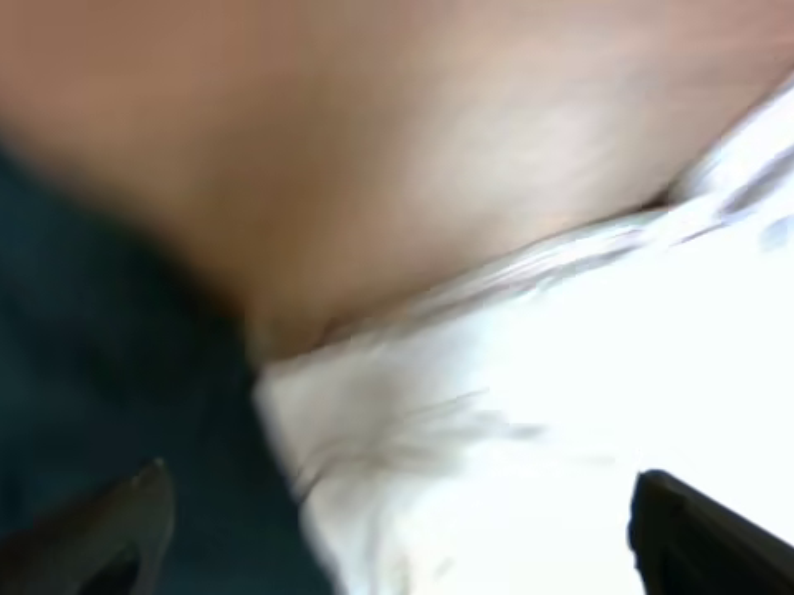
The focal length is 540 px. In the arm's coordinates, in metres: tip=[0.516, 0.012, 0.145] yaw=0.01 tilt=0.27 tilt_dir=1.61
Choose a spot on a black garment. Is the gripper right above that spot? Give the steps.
Black garment: at (63, 372)
Going straight down, the gripper lands at: (406, 311)
Error right in the image ≈ -0.152 m
Error up in the image ≈ -0.027 m
Image right, in the arm's axes = (cos(yaw), sin(yaw)) = (cos(0.01), sin(0.01)) = (1.000, 0.010)
Image up, in the arm's axes = (-sin(yaw), cos(yaw)) = (-0.010, 1.000)
Move = error right · image right + error up · image up = -0.152 · (1.000, 0.010) + (-0.027) · (-0.010, 1.000) = (-0.152, -0.029) m
New position = tip + move = (0.516, 0.012) + (-0.152, -0.029) = (0.364, -0.017) m
Distance to move = √((-0.152)² + (-0.029)²) = 0.155 m
Lined up (within 0.02 m)? 0.155 ≥ 0.02, so no
